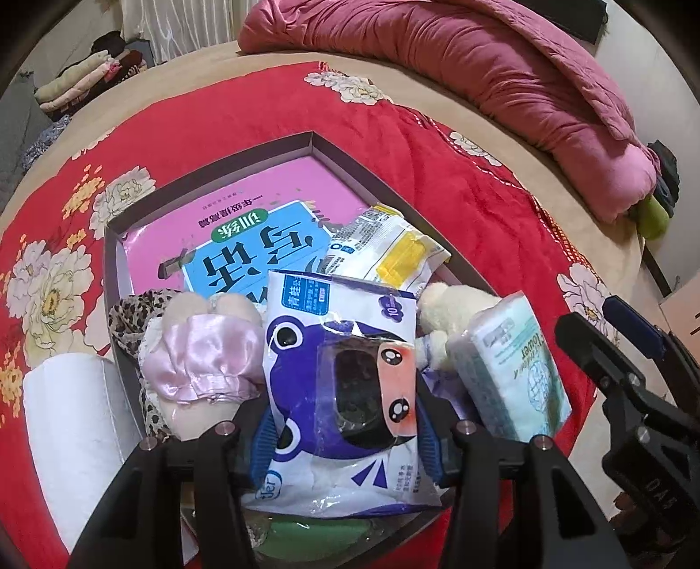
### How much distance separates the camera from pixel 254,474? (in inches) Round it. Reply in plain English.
I'd say 2 in.

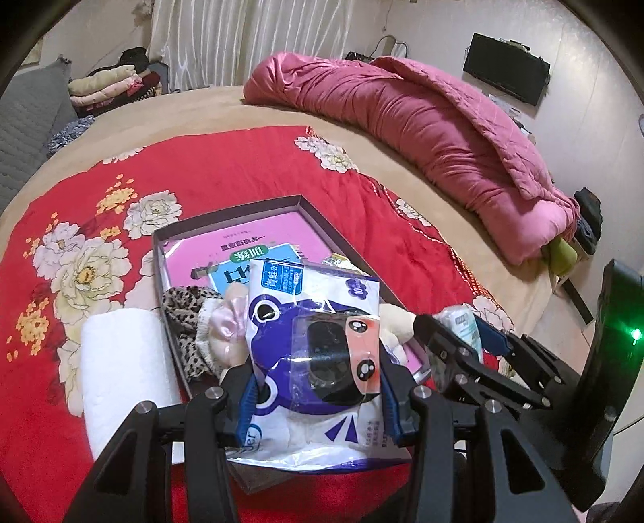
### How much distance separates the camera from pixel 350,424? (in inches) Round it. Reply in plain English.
I'd say 3 in.

